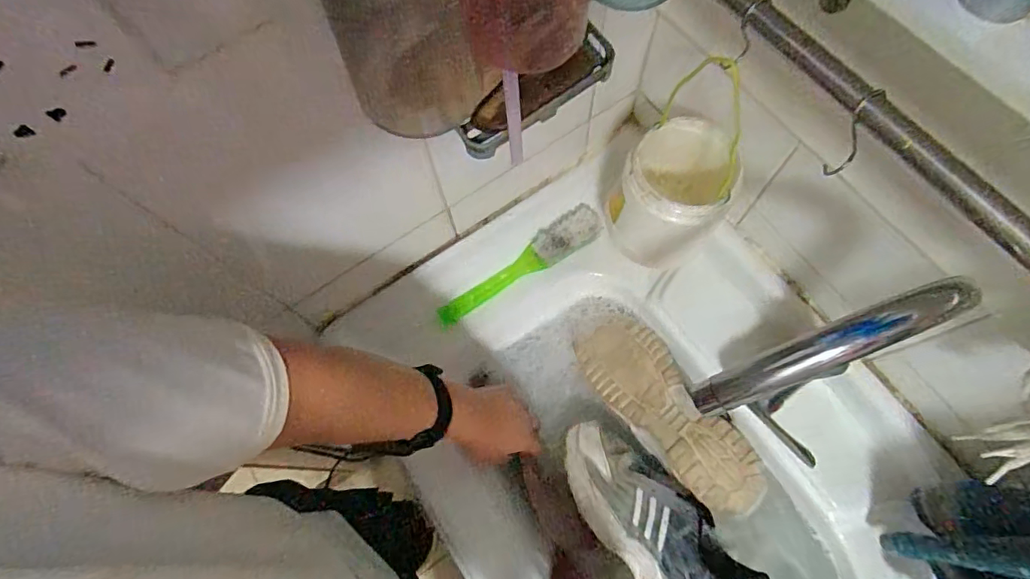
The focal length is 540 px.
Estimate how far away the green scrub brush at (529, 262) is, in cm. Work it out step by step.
Edge pixels: (437, 313), (598, 214)
Physical size across the view ≈ 24.3 cm
Size in the image = sqrt((598 - 437)^2 + (313 - 214)^2) = 189 px
Depth = focal length * physical size / size in the image = 540 * 24.3 / 189 = 69.4 cm
